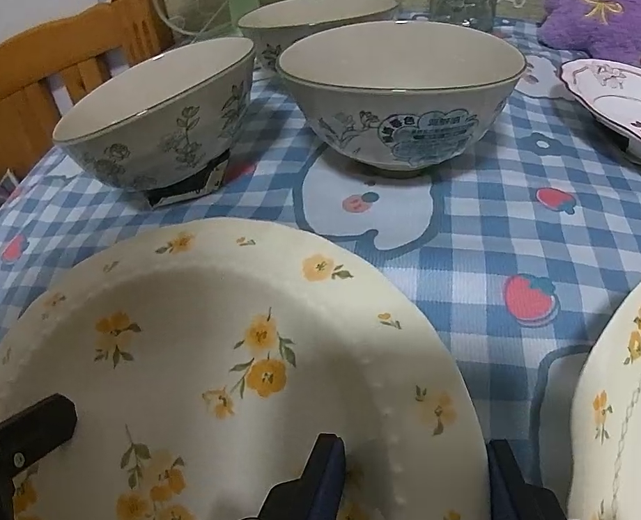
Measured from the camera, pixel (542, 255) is 182 mm away.
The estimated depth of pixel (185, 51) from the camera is 263 mm.
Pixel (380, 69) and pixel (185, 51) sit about 133 mm from each other.
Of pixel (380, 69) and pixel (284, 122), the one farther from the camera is pixel (284, 122).
